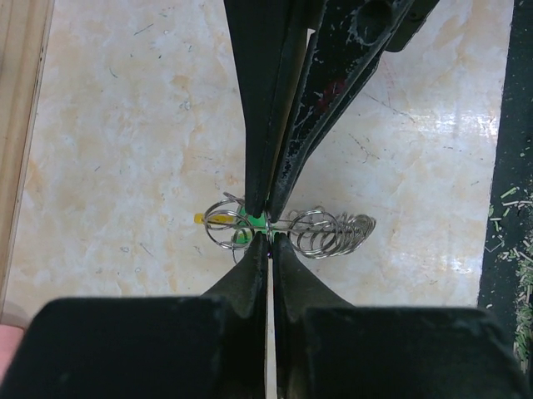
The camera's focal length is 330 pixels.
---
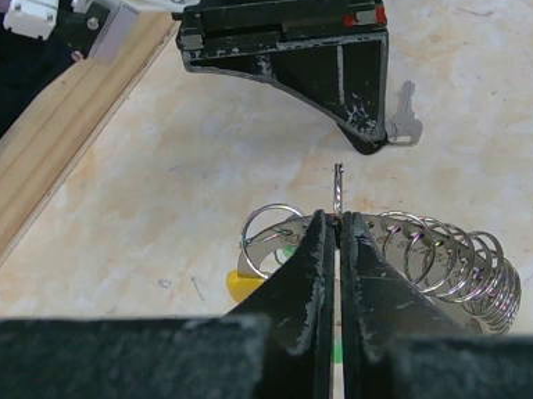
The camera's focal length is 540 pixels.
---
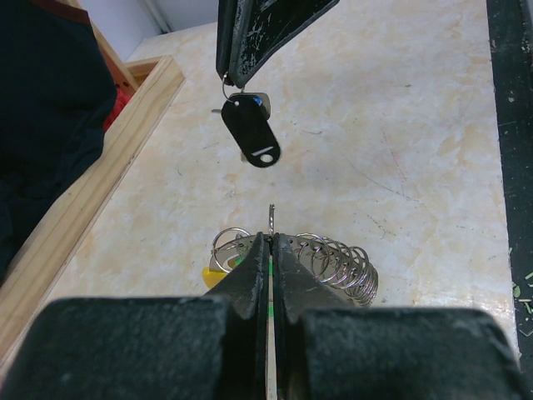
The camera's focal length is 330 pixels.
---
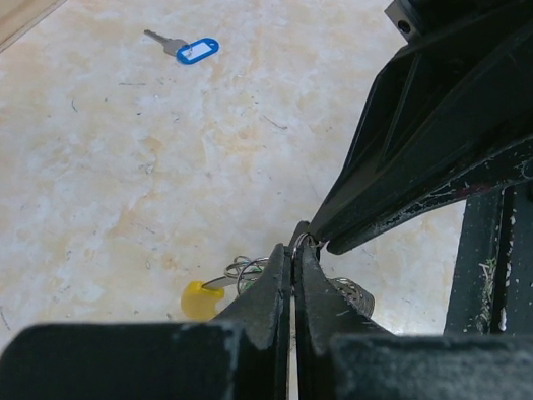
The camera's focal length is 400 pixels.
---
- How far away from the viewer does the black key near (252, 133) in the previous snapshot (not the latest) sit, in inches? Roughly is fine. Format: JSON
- {"result_in": 7}
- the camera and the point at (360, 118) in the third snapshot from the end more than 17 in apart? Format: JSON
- {"result": false}
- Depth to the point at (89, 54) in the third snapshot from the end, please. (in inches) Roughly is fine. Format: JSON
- {"result_in": 11}
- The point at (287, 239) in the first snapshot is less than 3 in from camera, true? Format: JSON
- {"result": false}
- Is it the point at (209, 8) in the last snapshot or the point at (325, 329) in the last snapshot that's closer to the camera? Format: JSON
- {"result": "point at (325, 329) in the last snapshot"}
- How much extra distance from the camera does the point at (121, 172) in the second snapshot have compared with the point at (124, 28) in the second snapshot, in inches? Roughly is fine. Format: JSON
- {"result_in": 6}
